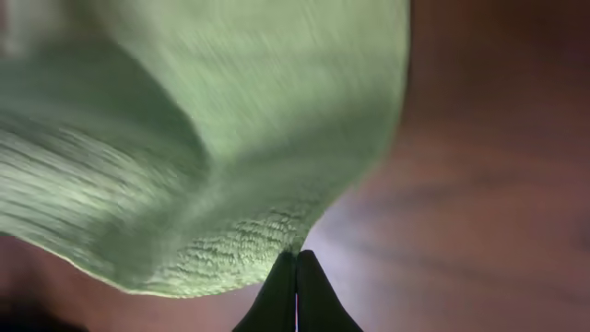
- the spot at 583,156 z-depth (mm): 151
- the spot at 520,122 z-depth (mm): 155
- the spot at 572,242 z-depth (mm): 160
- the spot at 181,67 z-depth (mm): 194
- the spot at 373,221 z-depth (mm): 189
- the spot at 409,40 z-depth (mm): 163
